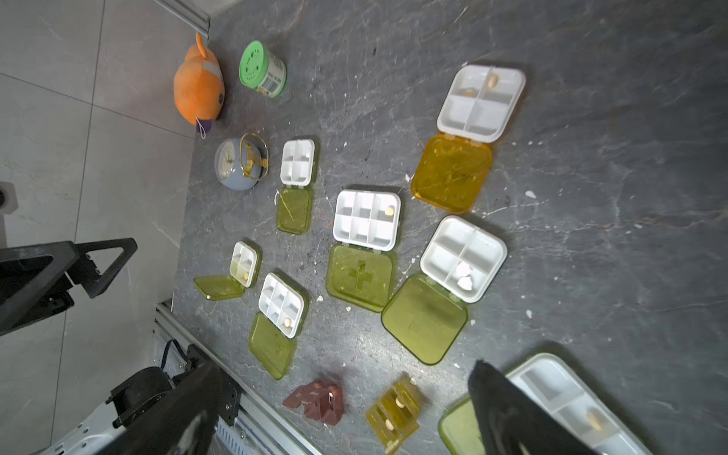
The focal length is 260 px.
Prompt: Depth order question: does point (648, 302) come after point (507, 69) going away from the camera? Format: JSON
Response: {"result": false}

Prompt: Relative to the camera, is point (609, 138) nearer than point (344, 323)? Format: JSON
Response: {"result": true}

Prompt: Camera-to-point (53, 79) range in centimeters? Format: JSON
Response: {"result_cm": 50.3}

